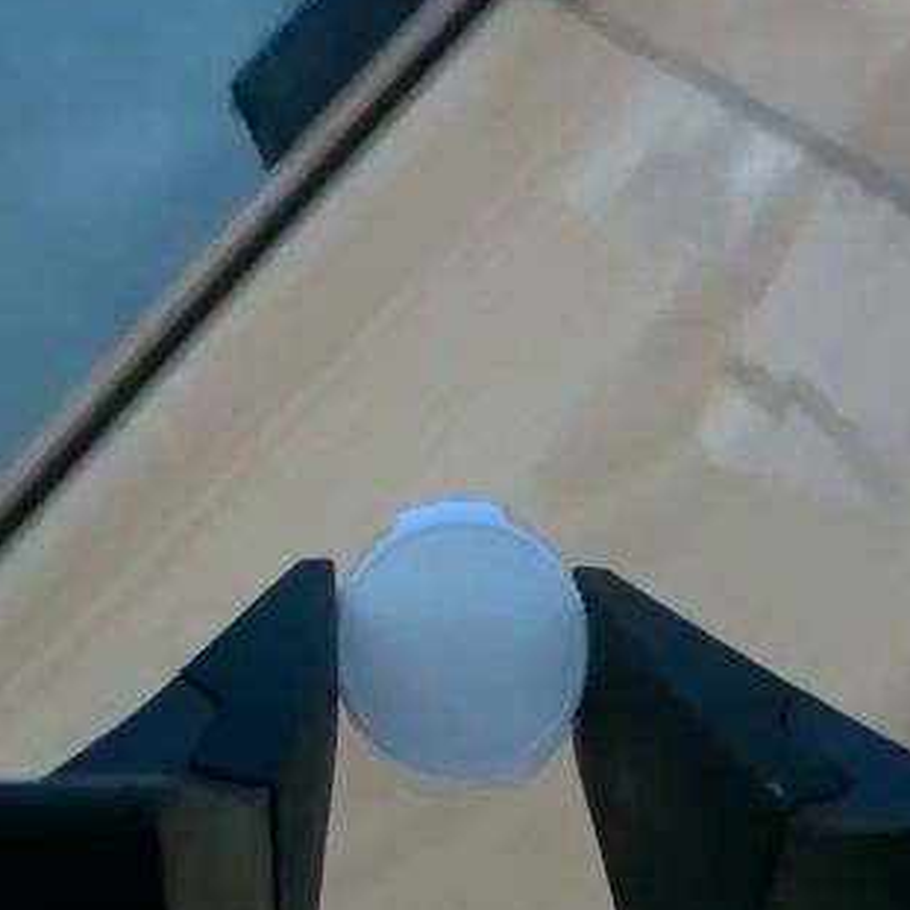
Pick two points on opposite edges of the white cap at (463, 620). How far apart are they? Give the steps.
Physical span ≈ 2.7 cm
Opposite edges: (463, 503), (463, 779)
Span in the image = 779 − 503 = 276 px
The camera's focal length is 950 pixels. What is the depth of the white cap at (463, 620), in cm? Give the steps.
Depth = focal length × physical span / span in the image = 950 × 2.7 / 276 = 9.3 cm
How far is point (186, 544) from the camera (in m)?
0.243
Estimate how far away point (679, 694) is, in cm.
7.6
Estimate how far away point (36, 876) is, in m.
0.035
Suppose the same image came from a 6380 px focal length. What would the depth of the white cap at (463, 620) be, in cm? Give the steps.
Depth = focal length × physical span / span in the image = 6380 × 2.7 / 276 = 62.4 cm
